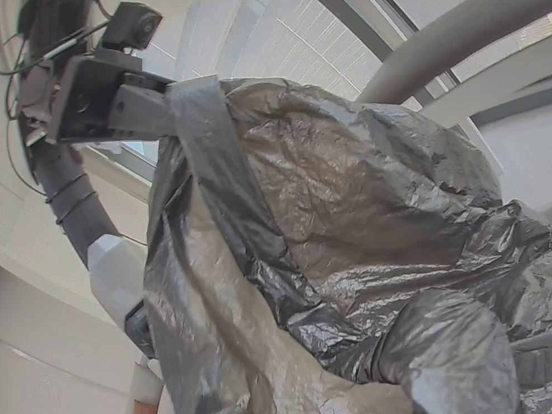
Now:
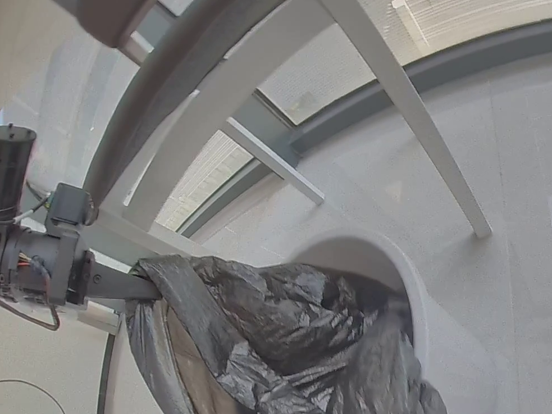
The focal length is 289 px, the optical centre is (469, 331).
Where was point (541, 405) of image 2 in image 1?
out of view
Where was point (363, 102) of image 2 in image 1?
[543, 91]
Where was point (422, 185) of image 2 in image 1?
out of view
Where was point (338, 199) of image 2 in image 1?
[517, 172]
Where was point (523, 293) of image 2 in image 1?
out of view
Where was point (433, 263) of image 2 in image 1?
out of view
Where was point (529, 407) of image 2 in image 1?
out of view
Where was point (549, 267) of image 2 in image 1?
out of view
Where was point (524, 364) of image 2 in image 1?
out of view
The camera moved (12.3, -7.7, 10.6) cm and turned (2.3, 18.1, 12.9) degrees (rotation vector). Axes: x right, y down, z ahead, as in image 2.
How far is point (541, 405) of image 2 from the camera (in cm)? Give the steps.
In image 1: out of view, so can't triangulate
Depth ≈ 36.3 cm
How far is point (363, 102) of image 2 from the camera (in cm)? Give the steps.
In image 1: (543, 91)
Lens distortion: too large to triangulate
Depth ≈ 66.5 cm
